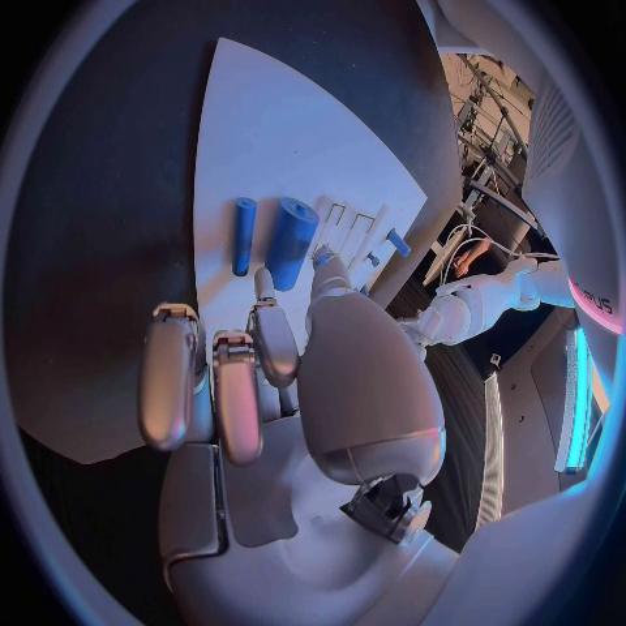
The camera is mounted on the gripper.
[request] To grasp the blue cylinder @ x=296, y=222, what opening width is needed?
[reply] Roughly 2.9 centimeters.
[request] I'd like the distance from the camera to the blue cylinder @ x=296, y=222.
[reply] That's 11.8 centimeters.
